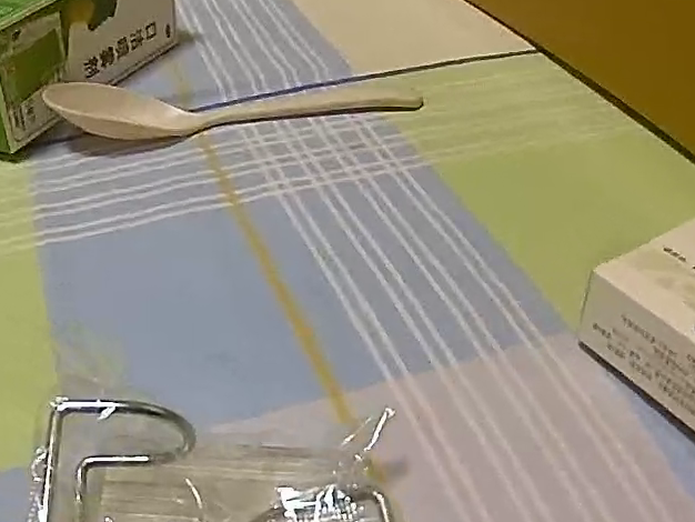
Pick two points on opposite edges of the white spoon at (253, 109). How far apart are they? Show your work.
Actual span ≈ 14.5 cm
Edges: (53, 111), (415, 109)
Span in the image = √((415 - 53)² + (111 - 109)²) = 362 px
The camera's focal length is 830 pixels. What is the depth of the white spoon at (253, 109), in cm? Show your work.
Distance from the camera = focal length · actual span / span in the image = 830 · 14.5 / 362 = 33.2 cm
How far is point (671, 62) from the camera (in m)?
0.277
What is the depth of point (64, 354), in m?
0.237
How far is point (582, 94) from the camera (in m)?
0.328
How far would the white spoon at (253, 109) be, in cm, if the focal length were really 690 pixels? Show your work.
Distance from the camera = focal length · actual span / span in the image = 690 · 14.5 / 362 = 27.6 cm
